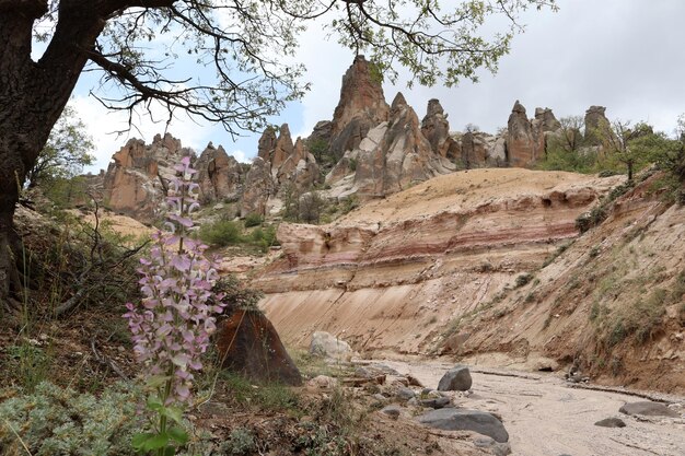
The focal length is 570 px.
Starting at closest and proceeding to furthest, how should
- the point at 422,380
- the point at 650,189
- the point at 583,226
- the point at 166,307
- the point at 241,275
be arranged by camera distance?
the point at 166,307
the point at 422,380
the point at 650,189
the point at 583,226
the point at 241,275

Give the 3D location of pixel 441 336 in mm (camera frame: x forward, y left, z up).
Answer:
(23438, -4063, -4444)

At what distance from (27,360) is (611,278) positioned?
1486 cm

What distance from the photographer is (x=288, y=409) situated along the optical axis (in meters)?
4.82

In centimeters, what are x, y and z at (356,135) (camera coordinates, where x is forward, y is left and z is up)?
(7738, -185, 1260)

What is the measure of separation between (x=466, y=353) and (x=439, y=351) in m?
1.92

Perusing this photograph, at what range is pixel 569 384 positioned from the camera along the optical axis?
39.6 ft

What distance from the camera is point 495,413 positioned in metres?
7.50

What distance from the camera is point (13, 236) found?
5.47m

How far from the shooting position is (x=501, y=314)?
67.4 ft

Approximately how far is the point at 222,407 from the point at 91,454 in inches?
78.5

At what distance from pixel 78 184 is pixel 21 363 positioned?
1639cm

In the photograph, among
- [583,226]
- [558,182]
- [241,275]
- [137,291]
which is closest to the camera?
[137,291]

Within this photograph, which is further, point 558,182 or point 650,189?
point 558,182

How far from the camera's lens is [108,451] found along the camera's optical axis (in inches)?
107

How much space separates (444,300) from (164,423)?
85.3 feet

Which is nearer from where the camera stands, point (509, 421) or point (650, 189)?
point (509, 421)

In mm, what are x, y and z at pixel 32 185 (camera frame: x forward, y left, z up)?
(10570, 5740, 790)

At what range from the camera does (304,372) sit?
8.50 meters

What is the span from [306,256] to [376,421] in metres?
32.1

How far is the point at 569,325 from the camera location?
15.8m

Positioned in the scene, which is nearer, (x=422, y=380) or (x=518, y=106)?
(x=422, y=380)

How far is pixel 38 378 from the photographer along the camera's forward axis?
3561 mm
